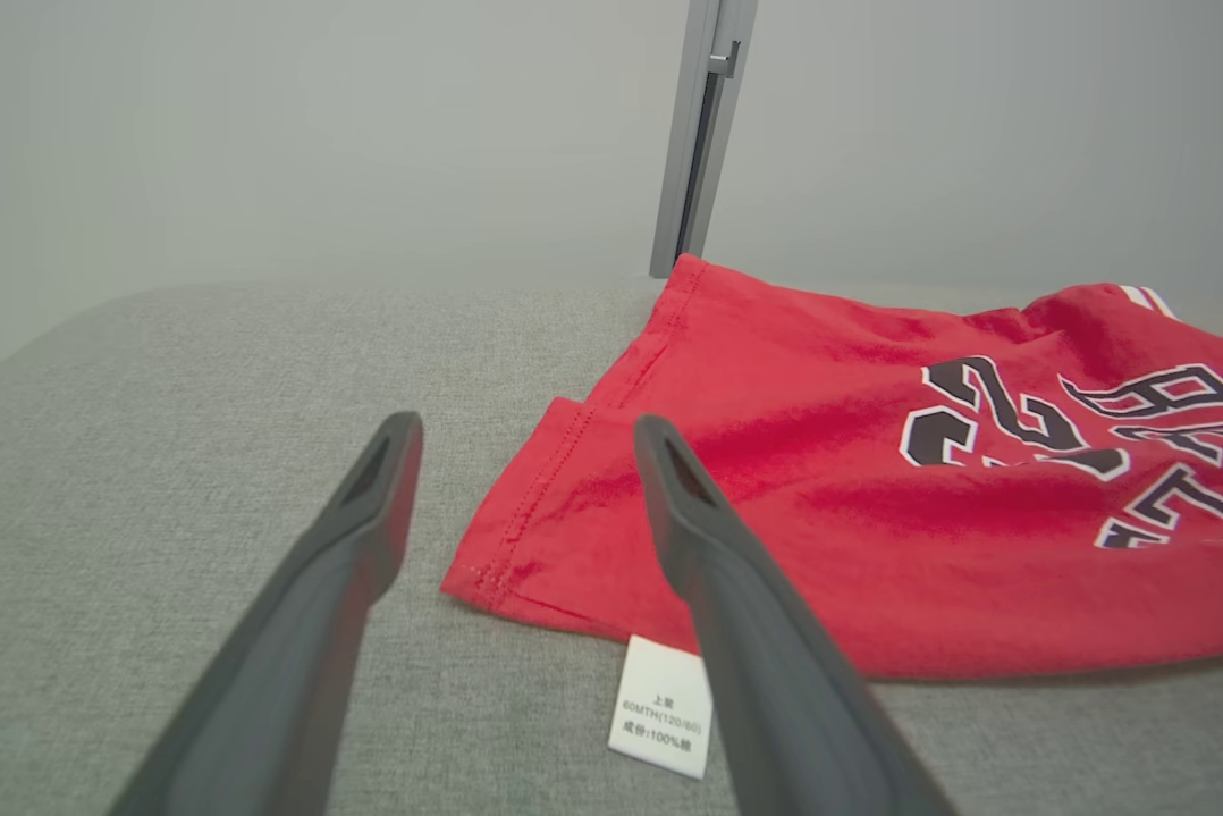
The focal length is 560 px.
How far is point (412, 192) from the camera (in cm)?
65.0
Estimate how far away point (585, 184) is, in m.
0.65
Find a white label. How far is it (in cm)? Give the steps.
Location: (665, 700)
Edge pixels: (654, 764), (679, 651)
Size in the image = sqrt((679 - 654)**2 + (764 - 651)**2) = 116 px
Physical size ~ 3.1 cm
Distance = focal length * physical size / size in the image = 560 * 3.1 / 116 = 15.0 cm
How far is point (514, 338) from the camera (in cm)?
33.0
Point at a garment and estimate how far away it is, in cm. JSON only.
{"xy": [993, 471], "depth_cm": 20.8}
